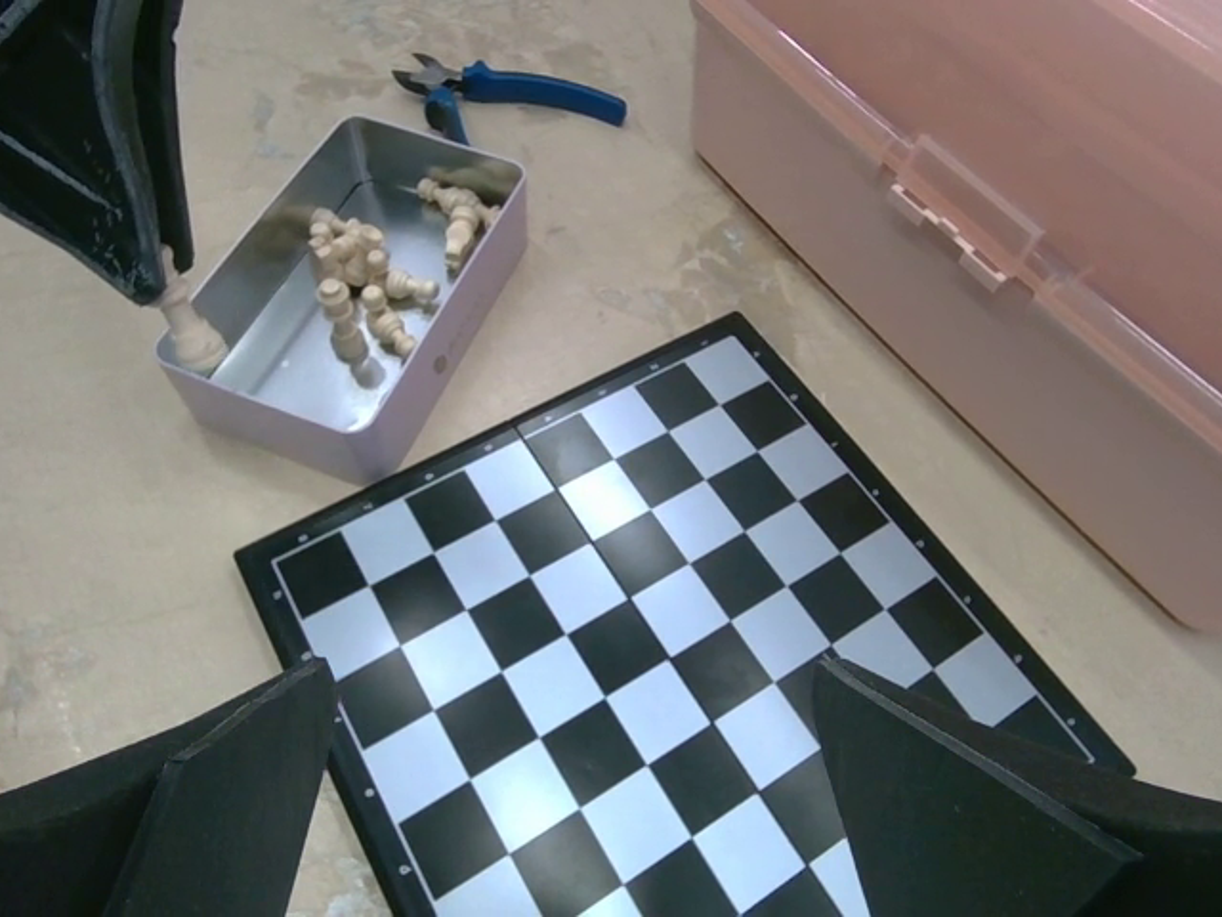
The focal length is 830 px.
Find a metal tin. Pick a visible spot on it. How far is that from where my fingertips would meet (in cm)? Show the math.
Where the fingertips would meet: pixel (574, 673), depth ≈ 14.6 cm
Metal tin: pixel (289, 419), depth ≈ 37.5 cm
Forward = object depth − fingertip depth = 37.5 − 14.6 = 22.9 cm
Right of the fingertips ≈ -13.3 cm
Down from the fingertips ≈ -5.8 cm
Distance = √(forward² + right² + down²) = √(22.9² + (-13.3)² + (-5.8)²) = 27.1 cm
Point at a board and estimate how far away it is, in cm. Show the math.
Location: (569, 602)
Edge pixels: (355, 826), (940, 545)
Apparent span = √((940 − 355)² + (826 − 545)²) = 649 px
True span ≈ 28.4 cm
Depth = focal length × true span / apparent span = 830 × 28.4 / 649 = 36.3 cm
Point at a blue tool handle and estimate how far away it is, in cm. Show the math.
Location: (491, 85)
Edge pixels: (463, 79), (625, 106)
Apparent span = √((625 − 463)² + (106 − 79)²) = 164 px
True span ≈ 10.8 cm
Depth = focal length × true span / apparent span = 830 × 10.8 / 164 = 54.7 cm
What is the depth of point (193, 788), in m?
0.090
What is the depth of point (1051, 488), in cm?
40.7
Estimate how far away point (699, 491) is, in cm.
39.7
